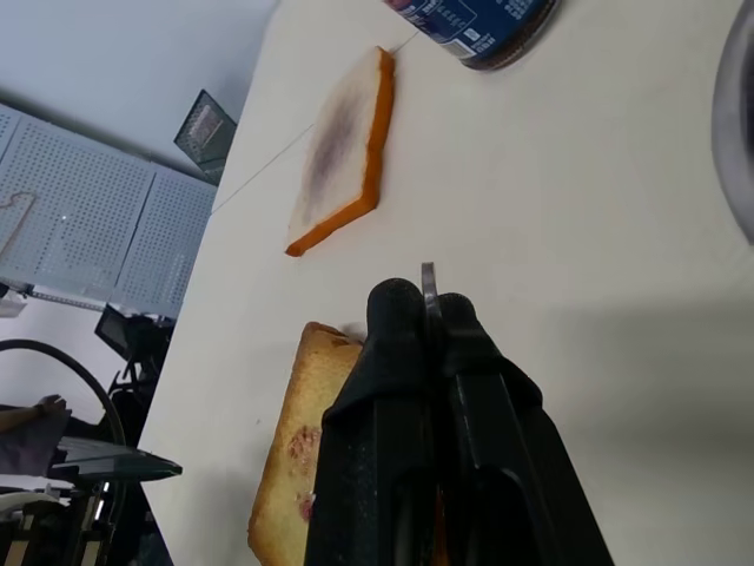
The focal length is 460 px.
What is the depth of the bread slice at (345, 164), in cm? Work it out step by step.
Real size: about 12.9 cm
Opposite edges: (327, 235), (376, 47)
Size in pixels = sqrt((376 - 327)^2 + (235 - 47)^2) = 194 px
Distance = focal length * real size / size in pixels = 460 * 12.9 / 194 = 30.6 cm
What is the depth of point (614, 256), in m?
0.131
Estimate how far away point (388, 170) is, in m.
0.263
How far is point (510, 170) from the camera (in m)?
0.179
